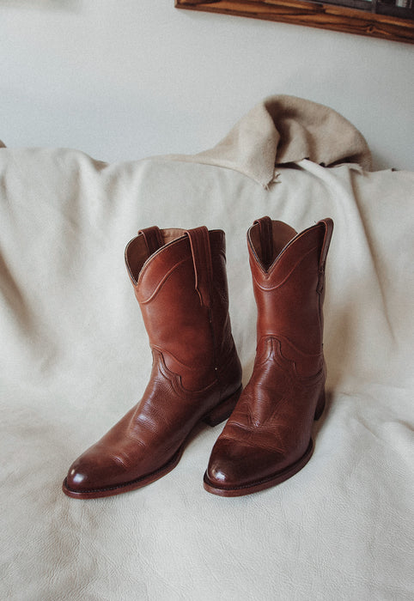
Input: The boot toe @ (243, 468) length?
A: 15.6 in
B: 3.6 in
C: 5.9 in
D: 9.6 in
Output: B
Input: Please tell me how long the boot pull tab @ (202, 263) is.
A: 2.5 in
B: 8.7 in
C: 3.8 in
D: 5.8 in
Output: C
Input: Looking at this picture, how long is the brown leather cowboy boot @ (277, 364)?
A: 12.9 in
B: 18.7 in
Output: A
